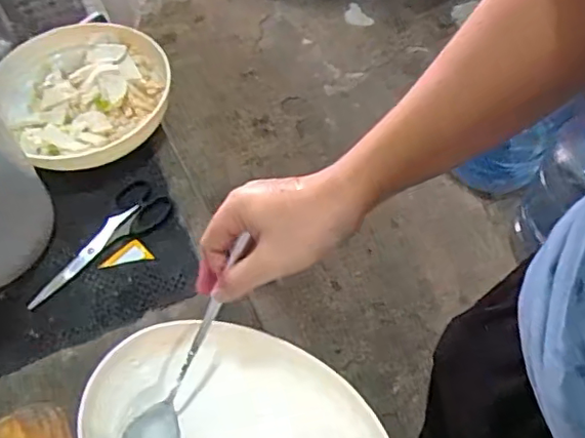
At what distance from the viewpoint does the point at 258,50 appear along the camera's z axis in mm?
1874

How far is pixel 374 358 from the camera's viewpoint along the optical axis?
52.82 inches

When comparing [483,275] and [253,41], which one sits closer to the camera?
[483,275]

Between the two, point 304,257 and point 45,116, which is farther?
point 45,116

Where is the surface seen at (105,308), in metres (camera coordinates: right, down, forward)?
(-0.165, 0.078, 0.533)

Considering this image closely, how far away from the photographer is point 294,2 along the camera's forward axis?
1982mm

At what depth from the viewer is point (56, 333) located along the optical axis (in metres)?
0.520

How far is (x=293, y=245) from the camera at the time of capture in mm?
409

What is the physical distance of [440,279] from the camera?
1397mm

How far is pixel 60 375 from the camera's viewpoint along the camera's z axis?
1.638 feet

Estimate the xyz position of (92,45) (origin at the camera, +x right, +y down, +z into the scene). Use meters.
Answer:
(-0.217, -0.188, 0.650)

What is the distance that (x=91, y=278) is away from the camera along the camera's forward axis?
54.8 cm

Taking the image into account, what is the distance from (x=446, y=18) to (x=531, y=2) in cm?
170.3

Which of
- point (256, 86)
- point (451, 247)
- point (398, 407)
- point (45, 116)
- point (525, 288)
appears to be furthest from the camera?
point (256, 86)

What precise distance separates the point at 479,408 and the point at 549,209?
3.066 feet

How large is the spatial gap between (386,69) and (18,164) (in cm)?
142.5

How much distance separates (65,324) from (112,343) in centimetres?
4.7

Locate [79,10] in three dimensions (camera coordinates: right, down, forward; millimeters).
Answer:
(-271, -265, 761)

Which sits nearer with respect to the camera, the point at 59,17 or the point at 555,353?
the point at 555,353

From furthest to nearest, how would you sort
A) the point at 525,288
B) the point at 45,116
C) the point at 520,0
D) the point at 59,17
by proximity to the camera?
1. the point at 59,17
2. the point at 45,116
3. the point at 525,288
4. the point at 520,0

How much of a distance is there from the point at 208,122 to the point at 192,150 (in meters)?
0.102

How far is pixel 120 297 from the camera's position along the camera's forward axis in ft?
1.762

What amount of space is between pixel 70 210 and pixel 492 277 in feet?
3.569
